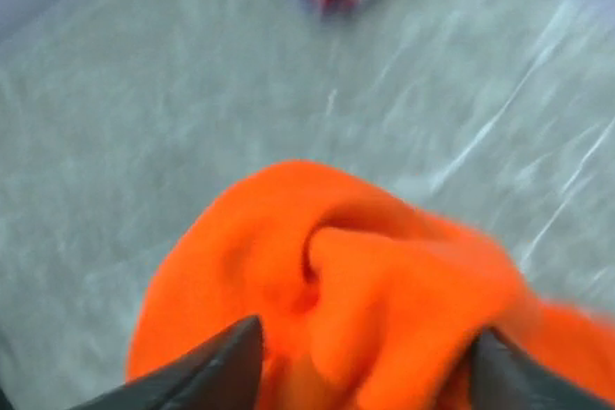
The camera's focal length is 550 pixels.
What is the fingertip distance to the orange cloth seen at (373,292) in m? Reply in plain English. Distance from the fingertips to the orange cloth: 0.016 m.
